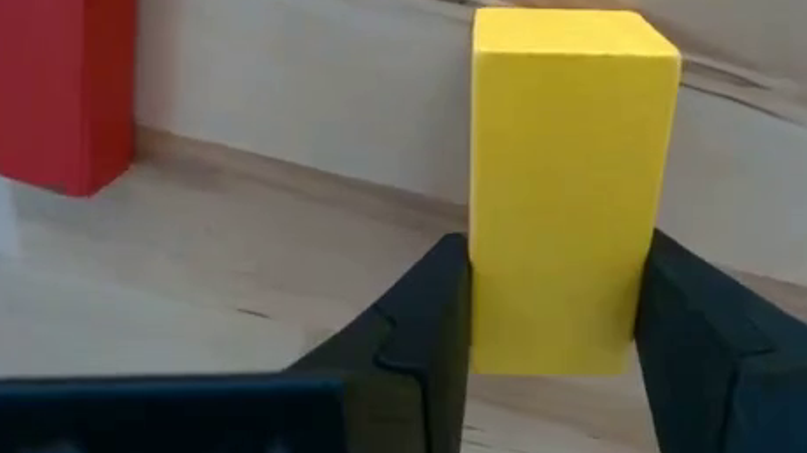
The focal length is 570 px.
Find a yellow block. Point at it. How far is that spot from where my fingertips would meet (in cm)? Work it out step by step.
Where the fingertips would meet: at (546, 255), depth: about 10.9 cm
Yellow block: at (569, 183), depth: about 8.7 cm
Ahead = object depth - fingertip depth = 8.7 - 10.9 = -2.2 cm
Right of the fingertips: about 0.1 cm
Down from the fingertips: about -1.5 cm
Total distance = sqrt(ahead^2 + right^2 + down^2) = sqrt((-2.2)^2 + 0.1^2 + (-1.5)^2) = 2.7 cm
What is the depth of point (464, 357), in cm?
9.6
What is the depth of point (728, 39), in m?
0.106
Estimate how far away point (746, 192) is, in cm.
12.0
